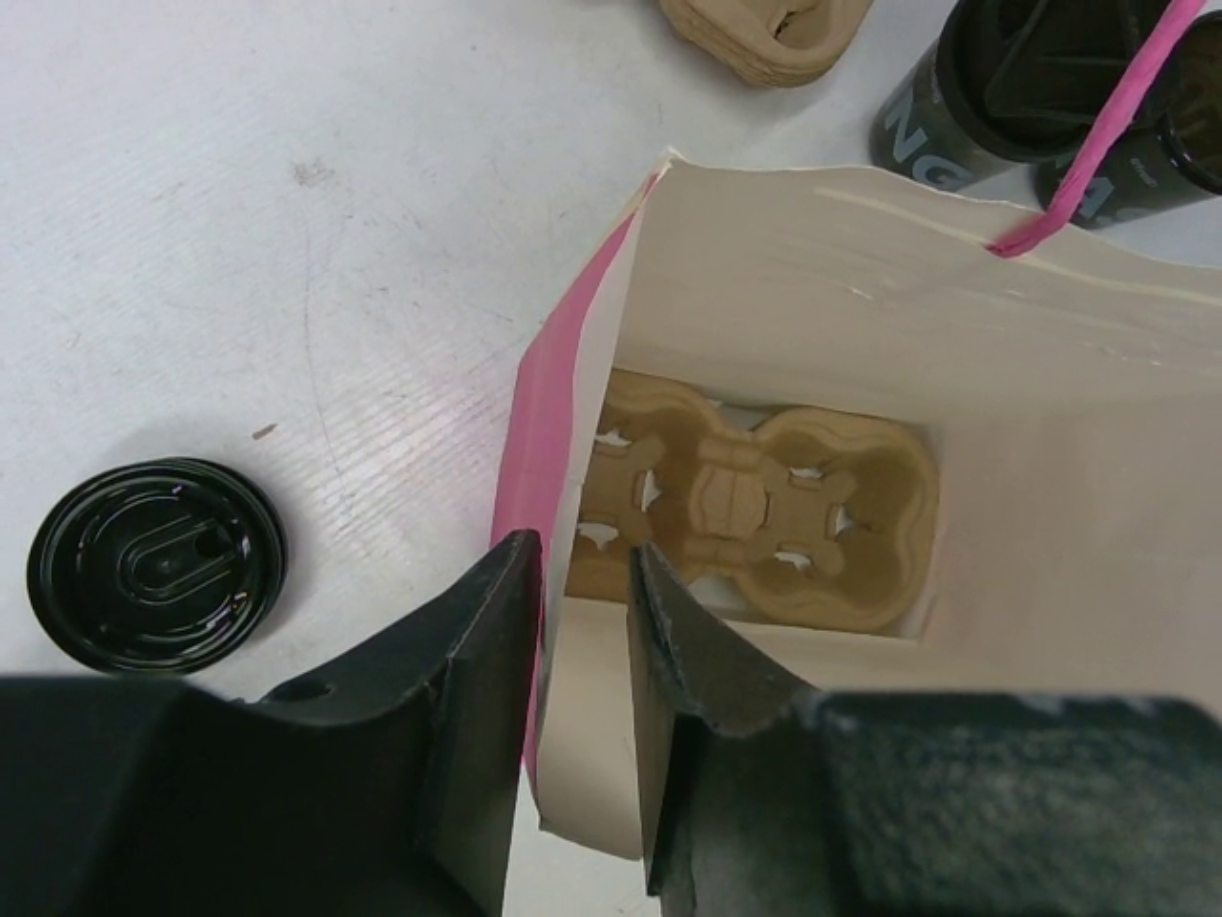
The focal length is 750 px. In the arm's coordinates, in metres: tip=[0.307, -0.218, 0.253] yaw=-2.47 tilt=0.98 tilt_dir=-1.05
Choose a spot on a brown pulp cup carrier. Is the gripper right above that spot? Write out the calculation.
Brown pulp cup carrier: pixel (808, 507)
Where the gripper would land: (505, 534)
Error right in the image ≈ 0.158 m
Error up in the image ≈ 0.015 m
Image right, in the arm's axes = (cos(yaw), sin(yaw)) = (cos(-2.47), sin(-2.47)) = (-0.783, -0.622)
Image up, in the arm's axes = (-sin(yaw), cos(yaw)) = (0.622, -0.783)
Move = error right × image right + error up × image up = 0.158 × (-0.783, -0.622) + 0.015 × (0.622, -0.783) = (-0.114, -0.110) m
Goal = tip + move = (0.307, -0.218) + (-0.114, -0.110) = (0.193, -0.328) m
Distance to move = √((-0.114)² + (-0.110)²) = 0.158 m
Lined up (within 0.02 m)? 0.158 ≥ 0.02, so no
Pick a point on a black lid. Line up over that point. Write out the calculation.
Black lid: pixel (159, 562)
Where the gripper would land: (505, 534)
Error right in the image ≈ -0.150 m
Error up in the image ≈ -0.011 m
Image right, in the arm's axes = (cos(yaw), sin(yaw)) = (cos(-2.47), sin(-2.47)) = (-0.783, -0.622)
Image up, in the arm's axes = (-sin(yaw), cos(yaw)) = (0.622, -0.783)
Move = error right × image right + error up × image up = -0.150 × (-0.783, -0.622) + (-0.011) × (0.622, -0.783) = (0.111, 0.102) m
Goal = tip + move = (0.307, -0.218) + (0.111, 0.102) = (0.418, -0.116) m
Distance to move = √(0.111² + 0.102²) = 0.151 m
Lined up before the move (within 0.02 m)? 0.151 ≥ 0.02, so no
